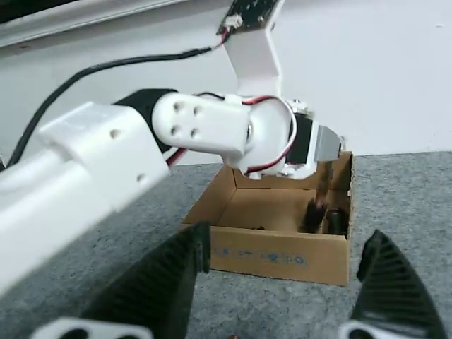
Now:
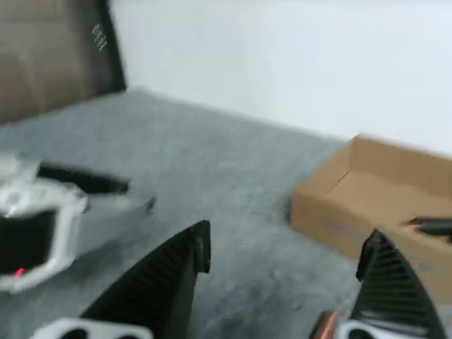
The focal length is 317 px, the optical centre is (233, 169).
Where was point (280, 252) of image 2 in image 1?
hidden
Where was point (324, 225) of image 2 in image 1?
[216, 252]
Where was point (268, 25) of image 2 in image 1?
[127, 83]
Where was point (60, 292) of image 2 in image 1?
out of view
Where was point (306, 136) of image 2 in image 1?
[196, 172]
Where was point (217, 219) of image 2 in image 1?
hidden
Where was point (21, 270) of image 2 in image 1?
moved
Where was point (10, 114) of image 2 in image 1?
out of view
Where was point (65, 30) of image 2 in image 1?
out of view
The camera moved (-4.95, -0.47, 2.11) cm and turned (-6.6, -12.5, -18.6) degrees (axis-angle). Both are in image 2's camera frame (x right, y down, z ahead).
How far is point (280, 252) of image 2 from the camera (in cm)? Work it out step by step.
In image 1: hidden, so can't triangulate
Depth ≈ 28.4 cm
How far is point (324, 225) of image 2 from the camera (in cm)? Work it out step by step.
In image 1: (216, 252)
Lens distortion: small
Corrected for the turn = (216, 252) rotated by (6.6, 12.5, 18.6) degrees = (265, 216)
Shift in x = 265 − 324 = -59 px
Pixels from centre = 265 − 233 = 32 px
Depth = (focal length × move right − pixels from centre × move ahead) ÷ shift = (317 × (-4.95) − 32 × 2.11) ÷ (-59) = (-1569.15 − 67.52) ÷ (-59) = -1636.67 ÷ (-59) = 27.7 cm
